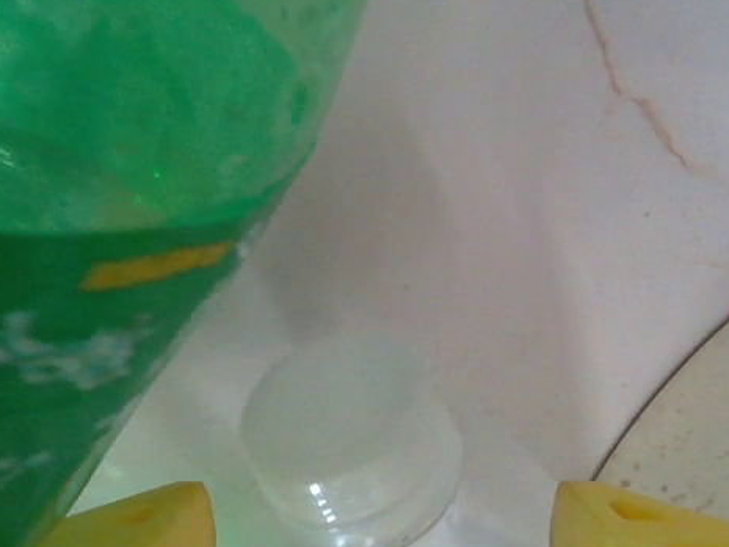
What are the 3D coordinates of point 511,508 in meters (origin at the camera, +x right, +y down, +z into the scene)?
(0.042, 0.066, 0.173)

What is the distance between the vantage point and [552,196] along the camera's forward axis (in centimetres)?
12.8

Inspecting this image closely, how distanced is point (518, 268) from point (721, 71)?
0.060m

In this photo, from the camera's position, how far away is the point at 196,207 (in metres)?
0.091

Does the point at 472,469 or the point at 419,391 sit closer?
the point at 419,391

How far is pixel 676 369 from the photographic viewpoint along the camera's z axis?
0.174m

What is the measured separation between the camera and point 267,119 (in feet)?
0.305

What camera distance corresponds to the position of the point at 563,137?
0.122 meters

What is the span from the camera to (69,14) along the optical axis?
0.074 metres

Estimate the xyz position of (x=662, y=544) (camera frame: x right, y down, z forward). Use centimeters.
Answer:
(3.4, 3.1, 6.9)

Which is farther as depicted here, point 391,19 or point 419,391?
point 419,391

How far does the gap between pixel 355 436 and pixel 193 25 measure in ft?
0.263

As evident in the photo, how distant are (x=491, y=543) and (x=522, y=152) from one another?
4.59 inches

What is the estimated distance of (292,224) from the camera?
4.26 inches

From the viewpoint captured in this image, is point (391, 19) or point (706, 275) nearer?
point (391, 19)

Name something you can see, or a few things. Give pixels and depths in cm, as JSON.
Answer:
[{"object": "green plastic bottle", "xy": [55, 187], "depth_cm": 7.8}]

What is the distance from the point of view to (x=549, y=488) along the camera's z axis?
176 mm

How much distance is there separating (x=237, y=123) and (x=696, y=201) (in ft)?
0.368
